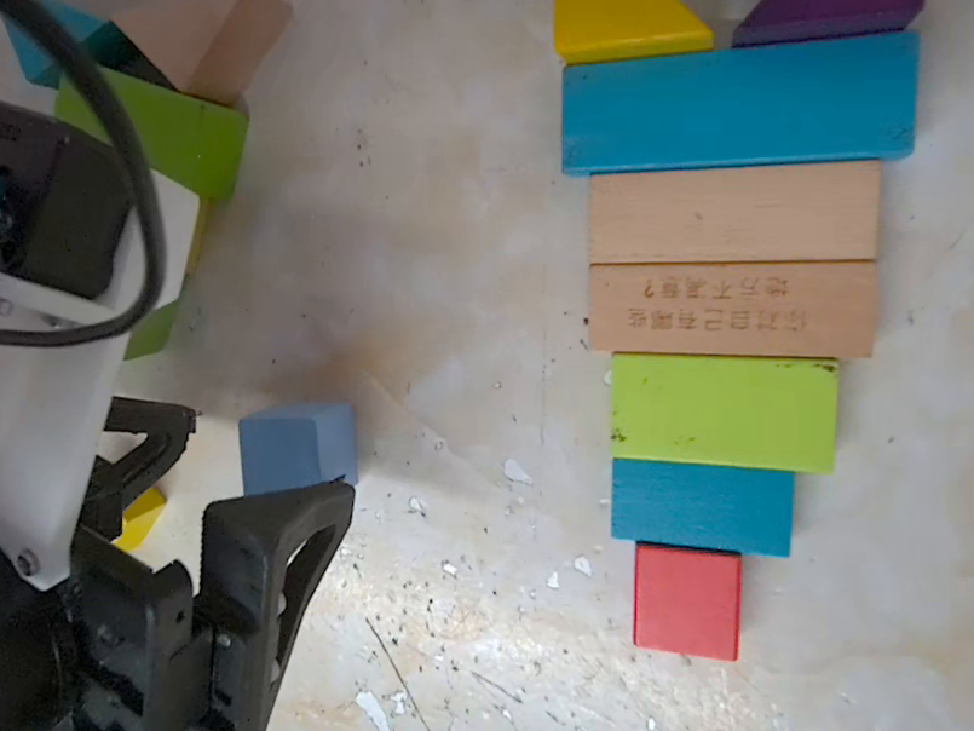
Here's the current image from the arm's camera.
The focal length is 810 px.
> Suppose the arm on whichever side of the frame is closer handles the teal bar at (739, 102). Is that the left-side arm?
no
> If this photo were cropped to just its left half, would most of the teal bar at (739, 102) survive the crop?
no
